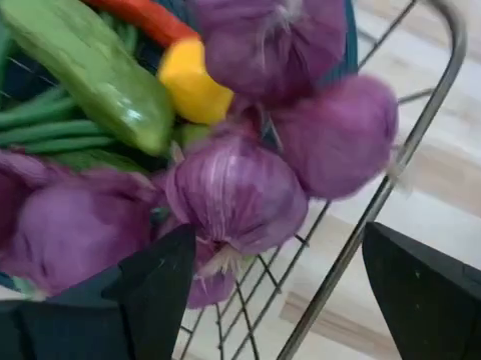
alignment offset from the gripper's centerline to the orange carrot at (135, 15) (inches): left 3, up 3
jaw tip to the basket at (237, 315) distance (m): 0.17
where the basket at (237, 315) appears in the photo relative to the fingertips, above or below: below
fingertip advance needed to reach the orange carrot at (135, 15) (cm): 14
